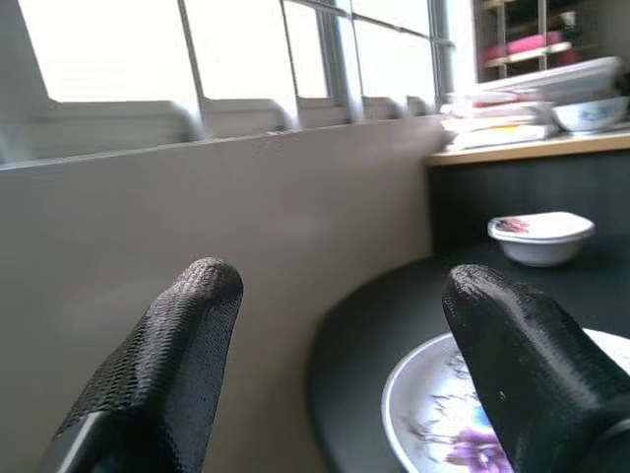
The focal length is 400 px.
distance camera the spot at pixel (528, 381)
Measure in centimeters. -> It's 6.6 centimeters away.
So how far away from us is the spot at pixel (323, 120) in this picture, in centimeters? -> The depth is 72.0 centimeters.
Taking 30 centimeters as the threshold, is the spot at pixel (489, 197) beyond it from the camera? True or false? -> true
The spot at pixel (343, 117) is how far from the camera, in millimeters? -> Looks like 769 millimeters.
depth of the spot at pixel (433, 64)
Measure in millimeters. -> That's 1085 millimeters.
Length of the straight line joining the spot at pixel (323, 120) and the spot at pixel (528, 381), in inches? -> 27.3 inches or so.
